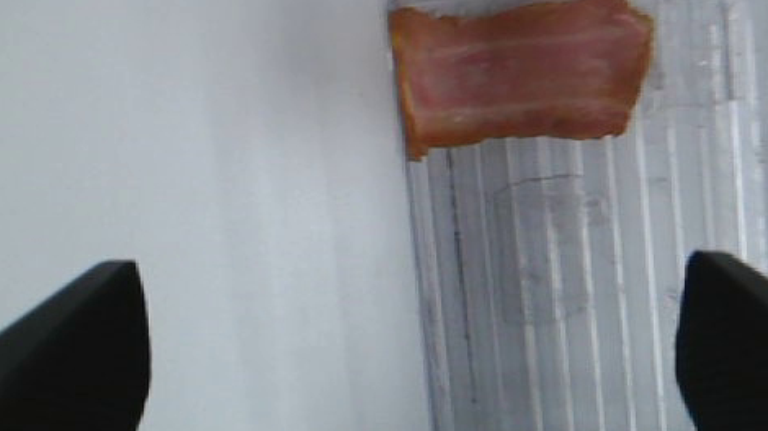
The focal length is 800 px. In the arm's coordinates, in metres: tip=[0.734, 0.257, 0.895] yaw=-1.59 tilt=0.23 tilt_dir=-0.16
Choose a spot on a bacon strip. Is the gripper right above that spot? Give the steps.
Bacon strip: at (551, 67)
Going straight down, the gripper lands at: (387, 131)
Gap right in the picture ≈ 0.056 m
Gap up in the picture ≈ 0.023 m
Picture right, in the arm's axes = (cos(yaw), sin(yaw)) = (cos(-1.59), sin(-1.59)) = (-0.019, -1.000)
Picture up, in the arm's axes = (-sin(yaw), cos(yaw)) = (1.000, -0.019)
Move = gap right × picture right + gap up × picture up = 0.056 × (-0.019, -1.000) + 0.023 × (1.000, -0.019) = (0.022, -0.056) m
Goal = tip + move = (0.734, 0.257) + (0.022, -0.056) = (0.756, 0.201) m
Distance to move = √(0.022² + (-0.056)²) = 0.060 m
Lined up (within 0.02 m)? 0.060 ≥ 0.02, so no
